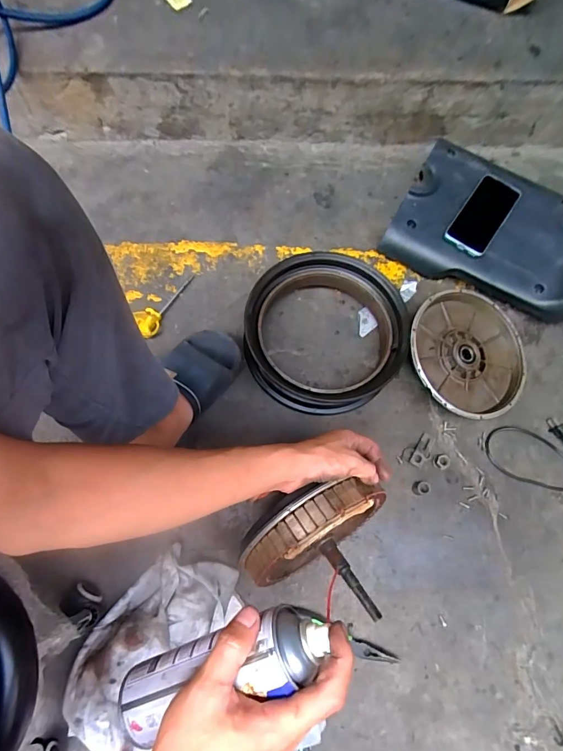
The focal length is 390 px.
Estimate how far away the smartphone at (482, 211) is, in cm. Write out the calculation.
Edges: (504, 182), (459, 249)
Physical span across the line of sight ≈ 14.3 cm
Apparent span = sqrt((504 - 459)^2 + (249 - 182)^2) = 81 px
Distance from the camera = focal length * physical span / apparent span = 390 * 14.3 / 81 = 68.9 cm
